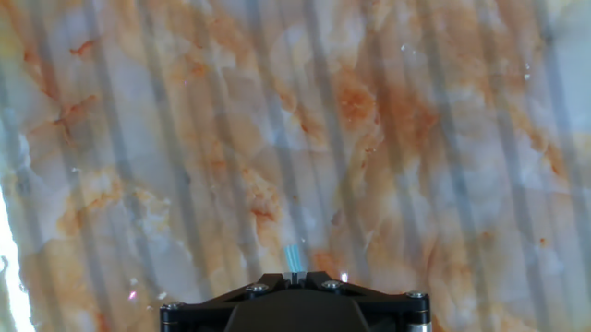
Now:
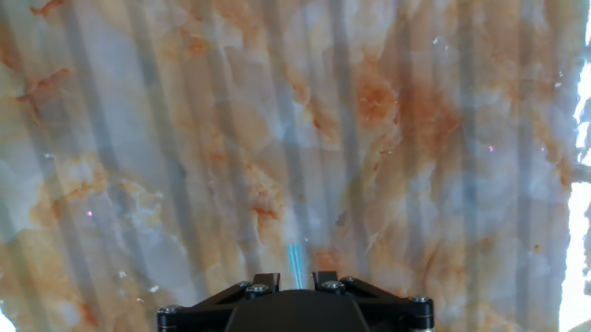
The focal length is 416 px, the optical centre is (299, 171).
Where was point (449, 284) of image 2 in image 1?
[454, 284]
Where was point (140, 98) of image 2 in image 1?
[152, 115]
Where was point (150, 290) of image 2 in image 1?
[159, 297]
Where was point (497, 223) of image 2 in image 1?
[493, 216]
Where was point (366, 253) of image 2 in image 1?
[363, 253]
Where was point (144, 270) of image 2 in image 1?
[153, 277]
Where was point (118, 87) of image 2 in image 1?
[135, 107]
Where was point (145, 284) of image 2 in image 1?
[154, 291]
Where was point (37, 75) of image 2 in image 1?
[70, 102]
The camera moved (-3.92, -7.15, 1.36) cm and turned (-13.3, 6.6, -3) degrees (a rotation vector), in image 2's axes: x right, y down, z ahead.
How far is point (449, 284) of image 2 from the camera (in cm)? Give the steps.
Same point in image 1: (454, 284)
Lens distortion: small
Corrected for the turn = (454, 284) rotated by (13.3, -6.6, 3) degrees = (394, 189)
Parallax in y = 189 − 284 = -95 px
Pixels from centre = 189 − 171 = 18 px
Depth = (focal length × move down − pixels from centre × move ahead) / parallax = (416 × (-7.15) − 18 × 1.36) / (-95) = (-2974.4 − 24.48) / (-95) = -2998.88 / (-95) = 31.6 cm
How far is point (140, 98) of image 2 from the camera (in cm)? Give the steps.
Same point in image 1: (152, 115)
Lens distortion: small
Corrected for the turn = (152, 115) rotated by (13.3, -6.6, 3) degrees = (90, -4)
Parallax in y = -4 − 98 = -102 px
Pixels from centre = -4 − 171 = -175 px
Depth = (focal length × move down − pixels from centre × move ahead) / parallax = (416 × (-7.15) − (-175) × 1.36) / (-102) = (-2974.4 − (-238)) / (-102) = -2736.4 / (-102) = 26.8 cm
